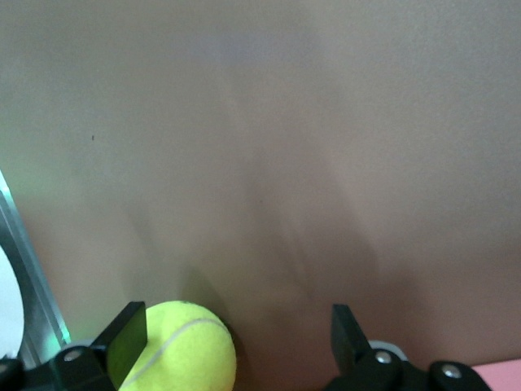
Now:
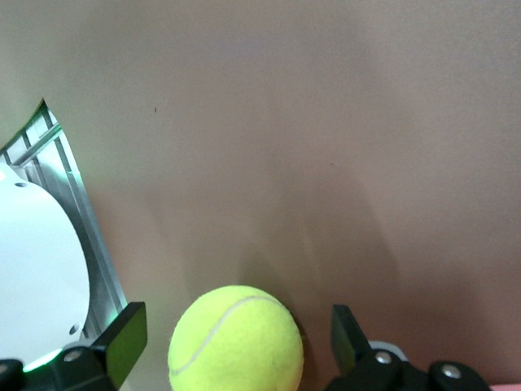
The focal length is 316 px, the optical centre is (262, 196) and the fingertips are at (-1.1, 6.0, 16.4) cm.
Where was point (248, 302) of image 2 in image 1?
[195, 326]
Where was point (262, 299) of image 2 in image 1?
[207, 322]
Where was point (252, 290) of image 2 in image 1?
[199, 310]
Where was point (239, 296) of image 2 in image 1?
[187, 318]
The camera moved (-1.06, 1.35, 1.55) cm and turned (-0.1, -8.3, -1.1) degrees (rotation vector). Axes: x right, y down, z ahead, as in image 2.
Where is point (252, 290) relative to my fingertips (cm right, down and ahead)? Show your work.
Match in image 1: (199, 310)
Lens distortion: small
Corrected for the turn = (199, 310) rotated by (0.1, 8.3, 1.1) degrees = (243, 307)
Disparity in y = 307 - 290 = 17 px
Pixels from centre = 307 - 196 = 111 px
Depth = (focal length × move down - pixels from centre × move ahead) / disparity = (316 × 1.35 - 111 × 1.55) / 17 = (426.6 - 172.05) / 17 = 254.55 / 17 = 15.0 cm
Right of the camera = (x - centre x) × depth / focal length = (252 - 262) × 15.0 / 316 = -0.5 cm
Down from the camera = (y - centre y) × depth / focal length = (290 - 196) × 15.0 / 316 = 4.5 cm
Offset = (right, down, depth) - fingertips = (-0.5, 4.5, 15.0) - (-1.1, 6.0, 16.4) = (0.6, -1.5, -1.4) cm
Would closing now pinch that exact spot? maybe
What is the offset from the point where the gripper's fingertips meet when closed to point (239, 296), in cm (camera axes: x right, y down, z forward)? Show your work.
Match in image 1: (187, 318)
Lens distortion: small
Corrected for the turn = (187, 318) rotated by (0.1, 8.3, 1.1) degrees = (232, 313)
Disparity in y = 313 - 296 = 17 px
Pixels from centre = 313 - 196 = 117 px
Depth = (focal length × move down - pixels from centre × move ahead) / disparity = (316 × 1.35 - 117 × 1.55) / 17 = (426.6 - 181.35) / 17 = 245.25 / 17 = 14.4 cm
Right of the camera = (x - centre x) × depth / focal length = (239 - 262) × 14.4 / 316 = -1.0 cm
Down from the camera = (y - centre y) × depth / focal length = (296 - 196) × 14.4 / 316 = 4.6 cm
Offset = (right, down, depth) - fingertips = (-1.0, 4.6, 14.4) - (-1.1, 6.0, 16.4) = (0.1, -1.4, -2.0) cm
Would closing now pinch that exact spot? maybe
